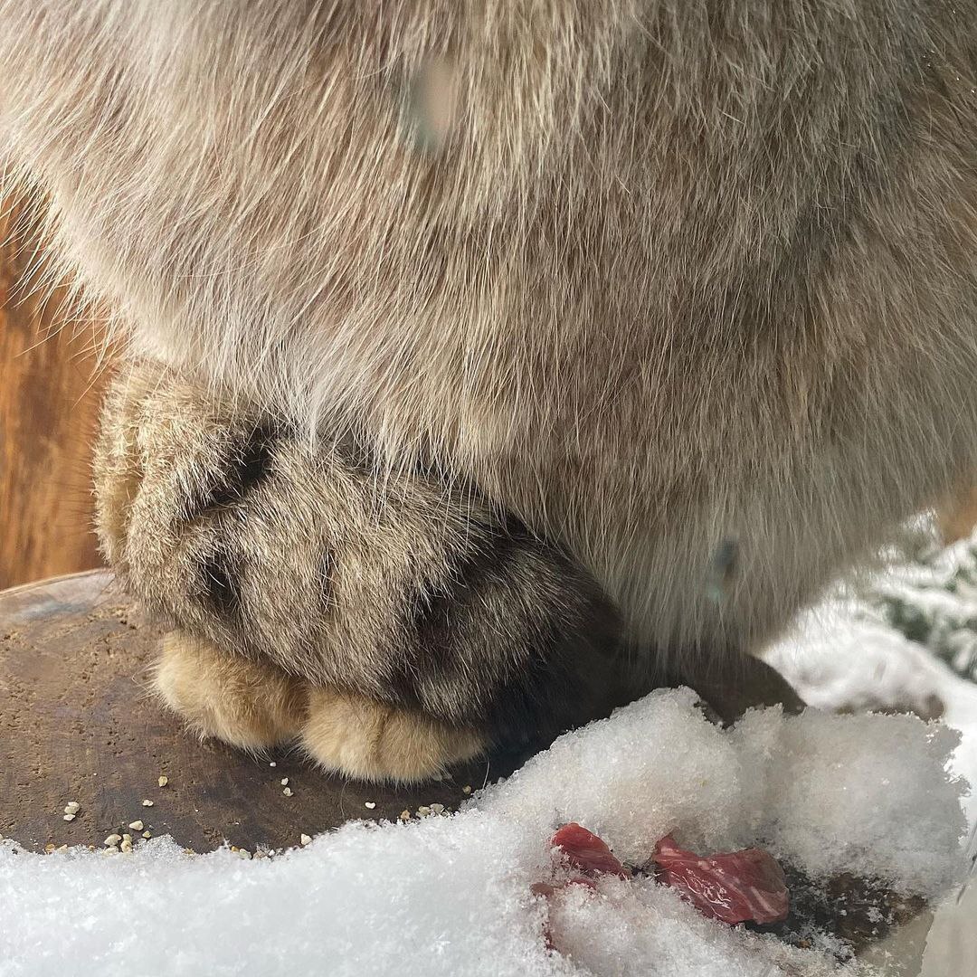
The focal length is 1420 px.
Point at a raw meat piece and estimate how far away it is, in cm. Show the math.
Position in the image: (725, 882)
Endpoints: (652, 858), (786, 901)
Size in the image = √((786 - 652)² + (901 - 858)²) = 141 px
Actual size ≈ 3.0 cm
Depth = focal length × actual size / size in the image = 1420 × 3.0 / 141 = 30.2 cm
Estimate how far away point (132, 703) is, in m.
0.375
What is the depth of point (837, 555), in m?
0.335
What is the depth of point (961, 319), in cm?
28.9
